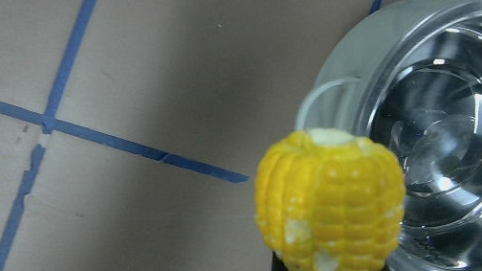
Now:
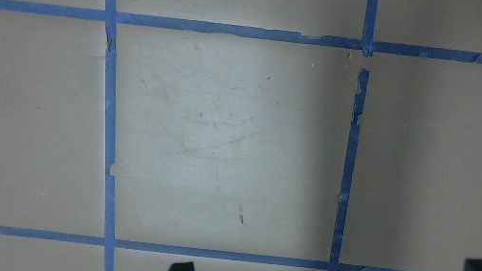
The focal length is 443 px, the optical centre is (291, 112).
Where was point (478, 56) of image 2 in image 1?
[165, 155]
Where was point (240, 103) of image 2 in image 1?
out of view
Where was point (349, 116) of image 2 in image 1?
[15, 193]
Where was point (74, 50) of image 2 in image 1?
out of view
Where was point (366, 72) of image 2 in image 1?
[42, 149]
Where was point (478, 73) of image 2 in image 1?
[164, 172]
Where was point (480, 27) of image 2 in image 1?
[171, 128]
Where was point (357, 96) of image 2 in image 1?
[26, 173]
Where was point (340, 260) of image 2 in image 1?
out of view
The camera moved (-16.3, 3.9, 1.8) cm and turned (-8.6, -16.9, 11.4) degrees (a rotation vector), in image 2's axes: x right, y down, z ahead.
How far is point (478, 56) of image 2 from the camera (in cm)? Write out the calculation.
Same point in image 1: (165, 155)
Lens distortion: small
Corrected for the turn = (165, 155) rotated by (8.6, 16.9, -11.4) degrees = (303, 98)
Parallax in x = 303 − 478 = -175 px
Pixels from centre = 303 − 291 = 12 px
Depth = (focal length × move right − pixels from centre × move ahead) / parallax = (443 × (-16.3) − 12 × 1.8) / (-175) = (-7220.9 − 21.6) / (-175) = -7242.5 / (-175) = 41.4 cm
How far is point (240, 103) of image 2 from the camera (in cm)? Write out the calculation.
Same point in image 1: out of view, so can't triangulate
Depth ≈ 43.3 cm
